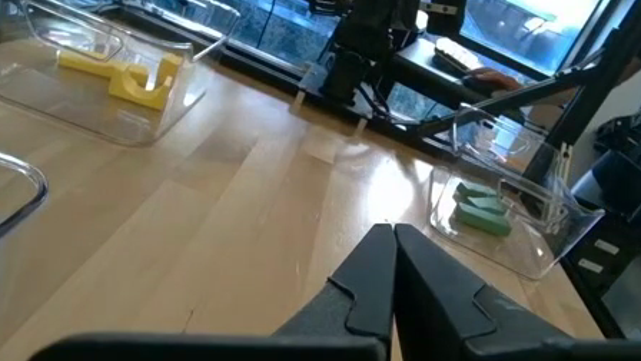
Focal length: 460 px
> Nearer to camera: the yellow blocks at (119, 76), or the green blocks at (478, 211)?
The yellow blocks
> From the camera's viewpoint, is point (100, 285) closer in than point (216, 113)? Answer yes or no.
Yes
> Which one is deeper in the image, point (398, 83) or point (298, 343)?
Point (398, 83)
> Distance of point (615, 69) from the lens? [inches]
~26.5 in
